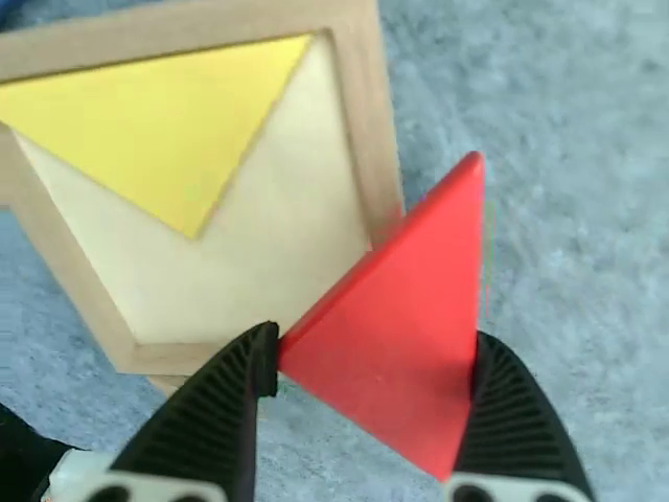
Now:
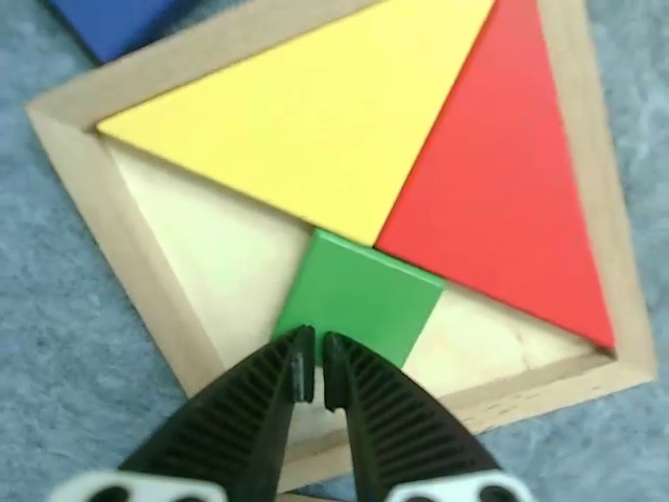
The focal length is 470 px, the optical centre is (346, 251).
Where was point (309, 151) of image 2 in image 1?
[150, 147]
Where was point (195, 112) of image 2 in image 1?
[55, 100]
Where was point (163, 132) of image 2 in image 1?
[32, 111]
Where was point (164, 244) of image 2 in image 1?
[54, 186]
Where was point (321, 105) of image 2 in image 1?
[156, 113]
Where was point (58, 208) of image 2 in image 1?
out of view
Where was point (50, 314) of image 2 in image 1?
out of view
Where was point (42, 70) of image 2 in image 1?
out of view
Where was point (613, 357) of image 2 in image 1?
hidden
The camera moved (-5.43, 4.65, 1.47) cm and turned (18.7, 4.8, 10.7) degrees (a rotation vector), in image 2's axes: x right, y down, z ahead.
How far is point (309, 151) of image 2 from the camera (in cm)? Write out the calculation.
In image 1: (150, 147)
Lens distortion: small
Corrected for the turn = (150, 147) rotated by (-18.7, -4.8, -10.7) degrees = (101, 344)
Parallax in x = 101 - 309 = -208 px
Pixels from centre = 101 - 346 = -245 px
Depth = (focal length * move right - pixels from centre * move ahead) / parallax = (470 * (-5.43) - (-245) * 1.47) / (-208) = (-2552.1 - (-360.15)) / (-208) = -2191.95 / (-208) = 10.5 cm
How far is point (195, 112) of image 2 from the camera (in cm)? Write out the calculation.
In image 1: (55, 100)
Lens distortion: small
Corrected for the turn = (55, 100) rotated by (-18.7, -4.8, -10.7) degrees = (-2, 315)
Parallax in y = 315 - 112 = 203 px
Pixels from centre = 315 - 251 = 64 px
Depth = (focal length * move down - pixels from centre * move ahead) / parallax = (470 * 4.65 - 64 * 1.47) / 203 = (2185.5 - 94.08) / 203 = 2091.42 / 203 = 10.3 cm
